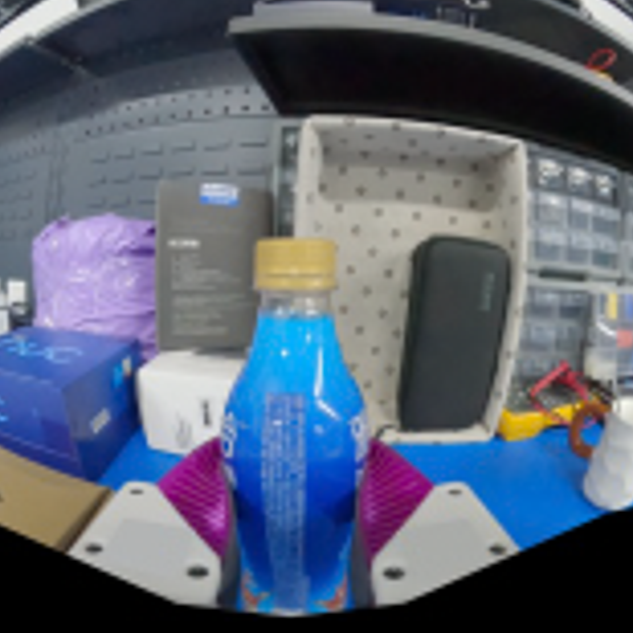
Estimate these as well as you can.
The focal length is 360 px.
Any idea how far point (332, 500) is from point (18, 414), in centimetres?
30.3 cm
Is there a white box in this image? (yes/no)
yes
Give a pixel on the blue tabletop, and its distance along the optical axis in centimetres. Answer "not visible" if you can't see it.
(549, 483), 27.6 cm
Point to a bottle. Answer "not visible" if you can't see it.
(296, 451)
